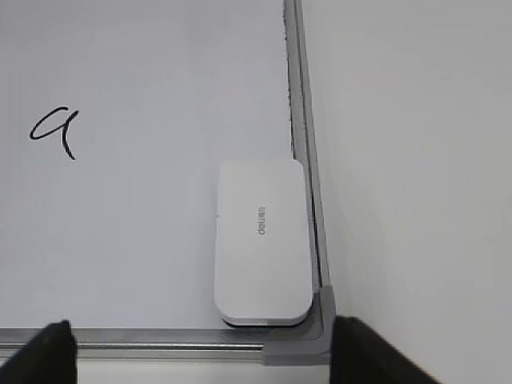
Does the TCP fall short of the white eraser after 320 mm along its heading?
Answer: nope
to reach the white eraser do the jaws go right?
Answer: yep
